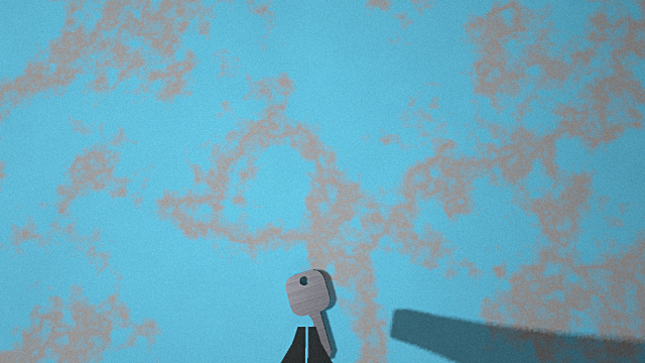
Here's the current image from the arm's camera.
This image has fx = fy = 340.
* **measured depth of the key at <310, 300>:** 15.1 centimetres
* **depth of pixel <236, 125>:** 17.0 centimetres
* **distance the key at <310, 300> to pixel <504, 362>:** 8.6 centimetres
